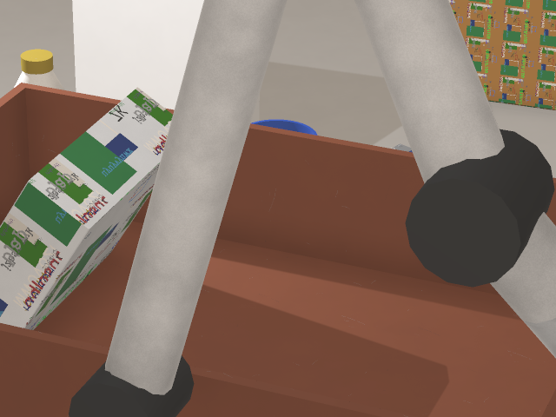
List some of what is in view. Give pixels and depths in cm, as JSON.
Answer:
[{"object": "box", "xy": [79, 208], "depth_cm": 150.6}]

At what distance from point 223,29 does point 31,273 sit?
0.475m

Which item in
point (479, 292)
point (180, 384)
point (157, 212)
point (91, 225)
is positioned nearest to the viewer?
point (157, 212)

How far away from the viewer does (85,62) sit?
3181 millimetres

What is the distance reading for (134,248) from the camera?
1.758 m

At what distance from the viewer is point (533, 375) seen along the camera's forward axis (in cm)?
157.3

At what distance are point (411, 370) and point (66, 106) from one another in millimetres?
426

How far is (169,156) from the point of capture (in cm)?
117.5

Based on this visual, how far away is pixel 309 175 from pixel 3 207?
0.961 ft

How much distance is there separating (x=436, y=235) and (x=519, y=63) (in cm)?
270.8

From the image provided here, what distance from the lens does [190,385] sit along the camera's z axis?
51.38 inches

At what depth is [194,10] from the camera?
3.077 meters

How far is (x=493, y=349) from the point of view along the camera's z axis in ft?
5.275

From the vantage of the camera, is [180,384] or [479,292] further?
[479,292]

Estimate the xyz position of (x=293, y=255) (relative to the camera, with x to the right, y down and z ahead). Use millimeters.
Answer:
(14, 43, 1748)

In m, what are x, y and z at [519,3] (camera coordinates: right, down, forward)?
(0.449, -0.381, 3.599)

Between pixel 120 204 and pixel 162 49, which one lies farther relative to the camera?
pixel 162 49

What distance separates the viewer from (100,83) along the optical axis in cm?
319.0
